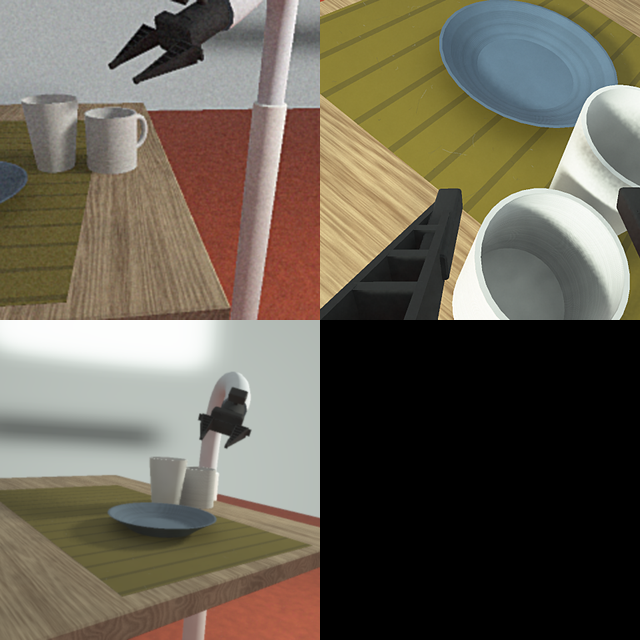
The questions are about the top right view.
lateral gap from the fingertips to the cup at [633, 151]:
Right by 8 cm.
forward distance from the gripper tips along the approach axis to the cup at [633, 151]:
14 cm.
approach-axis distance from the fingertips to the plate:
29 cm.
